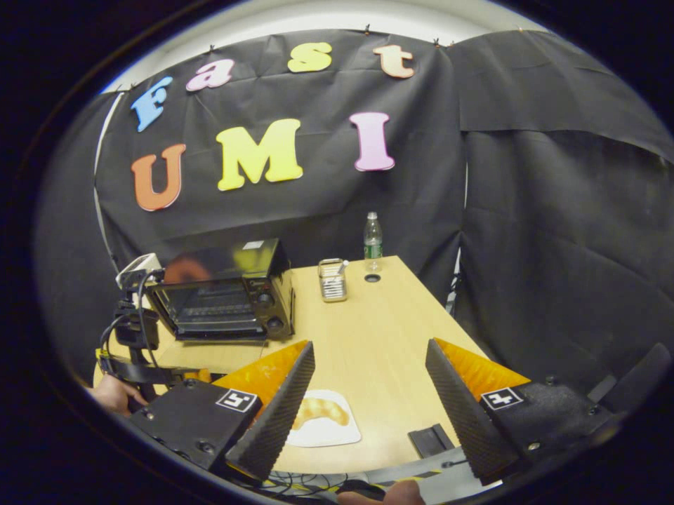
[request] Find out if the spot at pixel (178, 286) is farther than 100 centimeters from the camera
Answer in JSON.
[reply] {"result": false}
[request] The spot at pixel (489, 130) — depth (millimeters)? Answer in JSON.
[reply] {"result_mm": 654}
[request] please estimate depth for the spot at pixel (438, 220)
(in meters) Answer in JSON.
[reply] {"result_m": 0.990}
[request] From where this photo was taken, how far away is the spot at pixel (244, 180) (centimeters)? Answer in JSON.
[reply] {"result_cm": 81.4}
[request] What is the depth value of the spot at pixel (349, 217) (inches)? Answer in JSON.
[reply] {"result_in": 36.6}
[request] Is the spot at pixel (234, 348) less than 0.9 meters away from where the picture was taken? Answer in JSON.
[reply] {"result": true}
